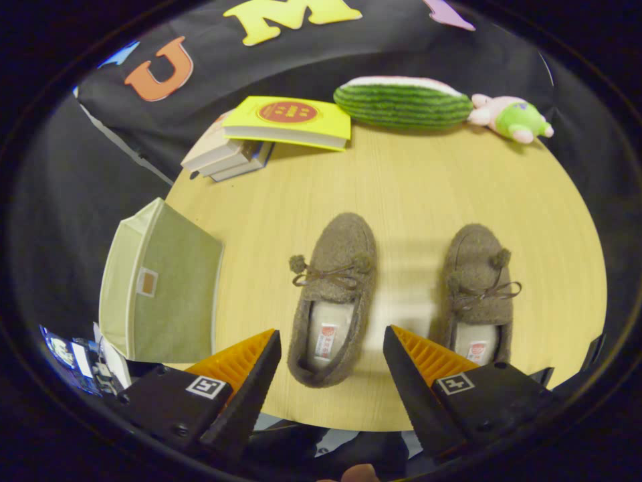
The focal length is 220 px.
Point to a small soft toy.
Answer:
[513,118]

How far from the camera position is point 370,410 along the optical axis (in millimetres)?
189

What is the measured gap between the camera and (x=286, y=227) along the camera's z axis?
1.239 feet

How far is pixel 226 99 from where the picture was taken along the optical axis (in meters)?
0.534

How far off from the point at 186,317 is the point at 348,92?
1.857 ft

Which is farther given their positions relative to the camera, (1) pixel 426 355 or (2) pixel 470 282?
(2) pixel 470 282

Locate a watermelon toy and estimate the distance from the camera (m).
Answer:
(402, 102), 0.312 m

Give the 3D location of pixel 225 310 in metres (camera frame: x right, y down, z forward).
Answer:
(-0.167, 0.136, 0.339)

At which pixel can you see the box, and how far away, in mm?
(162, 291), 249 mm

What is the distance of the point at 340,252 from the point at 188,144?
2.999ft

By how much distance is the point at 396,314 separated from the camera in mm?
245

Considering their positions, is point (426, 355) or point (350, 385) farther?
point (350, 385)

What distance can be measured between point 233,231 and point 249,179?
0.167 meters

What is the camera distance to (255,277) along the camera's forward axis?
1.145 feet

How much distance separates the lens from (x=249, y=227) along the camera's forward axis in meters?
0.414

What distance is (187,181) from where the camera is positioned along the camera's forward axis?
2.181 ft

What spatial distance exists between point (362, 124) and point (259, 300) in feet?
1.660

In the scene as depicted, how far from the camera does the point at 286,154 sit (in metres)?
0.502

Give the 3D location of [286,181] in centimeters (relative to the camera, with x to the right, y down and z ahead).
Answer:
(-7.3, -14.5, 44.5)

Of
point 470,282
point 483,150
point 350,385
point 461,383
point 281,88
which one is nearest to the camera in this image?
point 461,383
